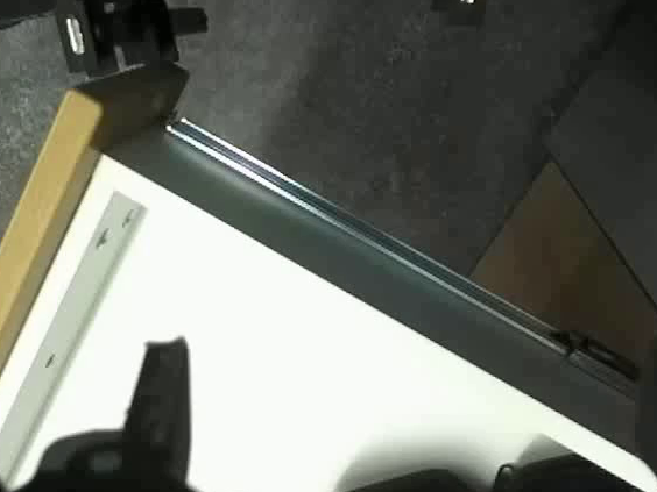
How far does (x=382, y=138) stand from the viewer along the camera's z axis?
121.4 cm

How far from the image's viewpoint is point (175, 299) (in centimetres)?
47.7

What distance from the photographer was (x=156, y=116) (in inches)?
17.25

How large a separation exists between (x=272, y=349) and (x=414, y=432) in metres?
0.092

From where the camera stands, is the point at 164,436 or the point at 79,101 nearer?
the point at 164,436

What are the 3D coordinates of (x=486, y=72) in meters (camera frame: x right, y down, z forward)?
(0.208, -0.232, 1.176)

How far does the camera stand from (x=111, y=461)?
0.113m

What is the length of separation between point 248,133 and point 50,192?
85.9cm

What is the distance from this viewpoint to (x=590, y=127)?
34.61 inches

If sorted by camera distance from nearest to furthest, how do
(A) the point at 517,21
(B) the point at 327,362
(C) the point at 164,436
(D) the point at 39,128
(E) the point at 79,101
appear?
(C) the point at 164,436 < (E) the point at 79,101 < (B) the point at 327,362 < (A) the point at 517,21 < (D) the point at 39,128

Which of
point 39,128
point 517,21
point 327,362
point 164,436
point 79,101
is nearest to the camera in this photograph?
point 164,436

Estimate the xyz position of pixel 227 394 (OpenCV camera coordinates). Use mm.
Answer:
(-59, 87, 493)

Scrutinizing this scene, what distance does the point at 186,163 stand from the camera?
0.420 m

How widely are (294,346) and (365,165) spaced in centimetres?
76.9

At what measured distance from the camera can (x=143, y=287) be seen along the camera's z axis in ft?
1.558

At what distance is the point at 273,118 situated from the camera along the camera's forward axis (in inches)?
48.10

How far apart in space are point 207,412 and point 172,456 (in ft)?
1.247

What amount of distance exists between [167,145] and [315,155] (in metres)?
0.808

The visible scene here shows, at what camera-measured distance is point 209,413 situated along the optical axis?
1.633ft

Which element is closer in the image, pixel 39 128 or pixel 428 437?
pixel 428 437

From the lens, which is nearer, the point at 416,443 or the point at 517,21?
the point at 416,443

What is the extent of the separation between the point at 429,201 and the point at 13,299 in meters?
0.889

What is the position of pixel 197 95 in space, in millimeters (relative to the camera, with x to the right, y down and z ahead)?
(-190, -216, 1223)
